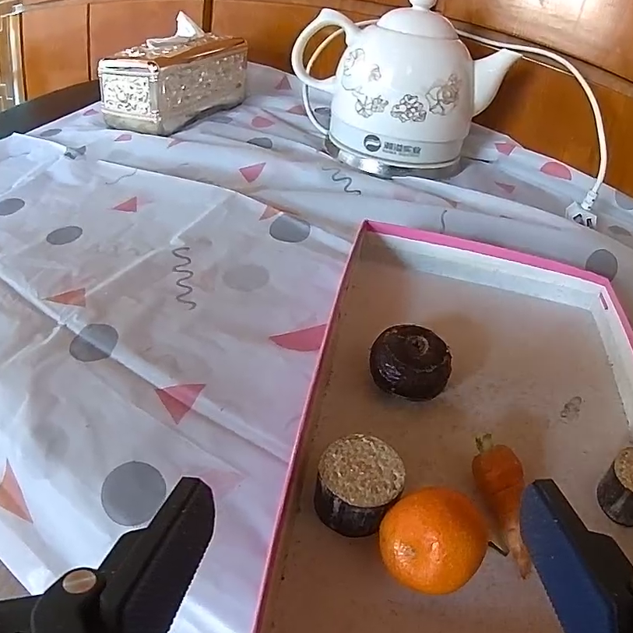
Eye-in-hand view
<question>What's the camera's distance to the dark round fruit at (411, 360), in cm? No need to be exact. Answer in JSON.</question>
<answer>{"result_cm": 24}</answer>
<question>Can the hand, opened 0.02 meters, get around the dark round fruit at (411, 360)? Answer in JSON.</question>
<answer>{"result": false}</answer>
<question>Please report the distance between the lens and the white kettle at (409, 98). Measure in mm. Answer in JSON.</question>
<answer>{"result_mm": 405}</answer>
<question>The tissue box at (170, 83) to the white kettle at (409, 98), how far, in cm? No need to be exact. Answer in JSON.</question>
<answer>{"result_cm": 27}</answer>
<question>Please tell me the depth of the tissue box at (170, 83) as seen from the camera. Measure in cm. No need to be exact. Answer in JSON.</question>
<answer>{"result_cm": 45}</answer>
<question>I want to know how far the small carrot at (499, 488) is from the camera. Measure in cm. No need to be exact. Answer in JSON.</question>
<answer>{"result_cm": 20}</answer>
